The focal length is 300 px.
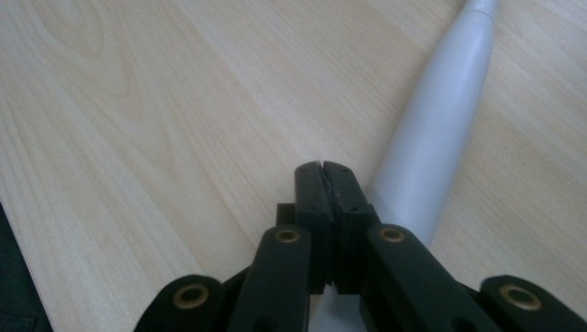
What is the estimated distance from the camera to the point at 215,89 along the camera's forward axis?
0.14 metres

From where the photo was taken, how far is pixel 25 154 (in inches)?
5.03

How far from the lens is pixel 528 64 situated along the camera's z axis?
0.14m

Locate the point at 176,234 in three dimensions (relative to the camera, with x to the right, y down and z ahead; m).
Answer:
(-0.045, 0.026, 0.115)

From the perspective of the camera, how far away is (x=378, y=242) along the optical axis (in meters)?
0.07

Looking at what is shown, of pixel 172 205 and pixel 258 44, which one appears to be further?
pixel 258 44

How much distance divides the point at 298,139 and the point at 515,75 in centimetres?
10.7

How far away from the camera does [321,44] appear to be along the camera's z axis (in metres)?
0.15

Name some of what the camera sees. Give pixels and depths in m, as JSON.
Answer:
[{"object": "white handle", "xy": [436, 130], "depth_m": 0.116}]

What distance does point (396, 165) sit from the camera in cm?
9.6

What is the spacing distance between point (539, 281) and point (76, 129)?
19.5 centimetres

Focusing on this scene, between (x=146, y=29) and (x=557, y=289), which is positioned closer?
(x=557, y=289)

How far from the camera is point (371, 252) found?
0.07 metres

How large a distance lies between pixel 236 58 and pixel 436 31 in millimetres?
100

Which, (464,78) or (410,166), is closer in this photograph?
(410,166)

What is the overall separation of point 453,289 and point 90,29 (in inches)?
7.39

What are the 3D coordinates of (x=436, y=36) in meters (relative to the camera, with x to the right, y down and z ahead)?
(0.071, -0.064, 0.148)

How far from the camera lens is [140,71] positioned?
0.466 ft
